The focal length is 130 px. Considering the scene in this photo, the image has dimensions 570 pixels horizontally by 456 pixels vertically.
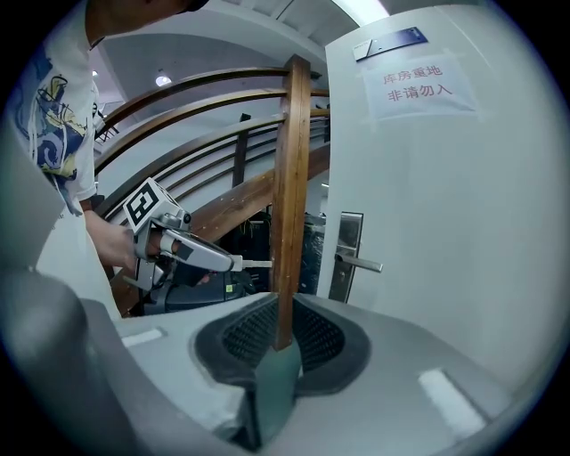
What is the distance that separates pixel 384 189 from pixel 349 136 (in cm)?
20.6

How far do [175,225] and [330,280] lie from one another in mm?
463

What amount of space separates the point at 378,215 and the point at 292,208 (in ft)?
1.589

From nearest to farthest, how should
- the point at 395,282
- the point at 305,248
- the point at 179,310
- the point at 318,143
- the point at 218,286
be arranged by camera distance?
the point at 395,282 < the point at 179,310 < the point at 218,286 < the point at 305,248 < the point at 318,143

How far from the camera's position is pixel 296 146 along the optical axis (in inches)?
27.50

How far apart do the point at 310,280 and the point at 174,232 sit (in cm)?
126.2

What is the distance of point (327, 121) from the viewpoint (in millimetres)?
2797

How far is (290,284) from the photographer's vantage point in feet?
2.716

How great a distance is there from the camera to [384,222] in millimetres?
305

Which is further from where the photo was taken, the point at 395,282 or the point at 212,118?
the point at 212,118

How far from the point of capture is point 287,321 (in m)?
0.875

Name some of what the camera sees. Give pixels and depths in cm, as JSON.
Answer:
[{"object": "wooden post", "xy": [290, 178], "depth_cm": 71.1}]

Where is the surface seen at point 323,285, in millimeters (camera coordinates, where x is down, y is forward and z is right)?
(215, 465, 141)

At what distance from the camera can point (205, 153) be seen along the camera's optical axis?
1.559 meters

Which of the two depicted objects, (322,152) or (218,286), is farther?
(322,152)

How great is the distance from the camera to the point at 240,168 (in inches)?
72.66

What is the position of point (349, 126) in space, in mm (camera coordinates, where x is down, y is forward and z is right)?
(-328, 352, 207)

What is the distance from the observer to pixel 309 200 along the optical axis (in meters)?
2.937
